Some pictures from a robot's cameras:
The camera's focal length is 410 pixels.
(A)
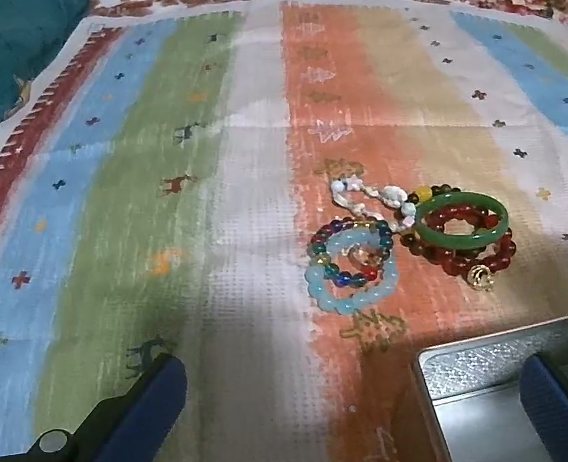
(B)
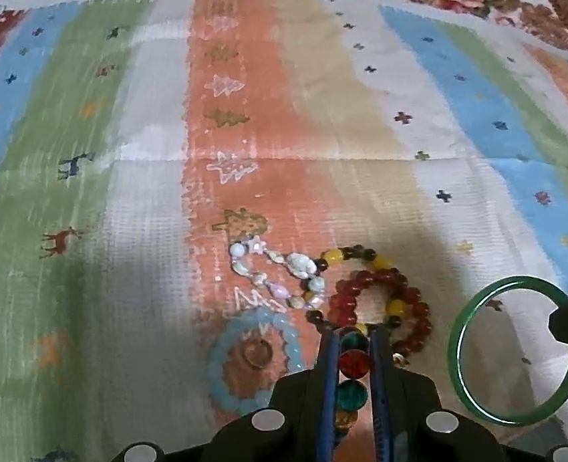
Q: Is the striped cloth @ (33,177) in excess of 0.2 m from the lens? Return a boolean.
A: true
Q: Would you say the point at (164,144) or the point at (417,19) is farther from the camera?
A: Probably the point at (417,19).
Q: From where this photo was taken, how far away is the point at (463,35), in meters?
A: Estimated at 0.651 m.
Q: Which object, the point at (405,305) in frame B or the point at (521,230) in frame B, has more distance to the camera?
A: The point at (521,230) in frame B is farther.
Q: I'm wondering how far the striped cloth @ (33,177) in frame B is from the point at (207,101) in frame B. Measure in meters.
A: Roughly 0.191 m.
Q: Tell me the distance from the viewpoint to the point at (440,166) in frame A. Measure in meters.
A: I'd estimate 0.355 m.
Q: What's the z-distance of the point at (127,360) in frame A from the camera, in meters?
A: 0.236 m from the camera.
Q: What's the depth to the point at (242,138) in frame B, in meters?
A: It's 0.378 m away.
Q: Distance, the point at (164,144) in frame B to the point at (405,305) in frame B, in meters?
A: 0.249 m or so.
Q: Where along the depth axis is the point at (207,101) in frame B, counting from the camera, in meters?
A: Close to 0.407 m.
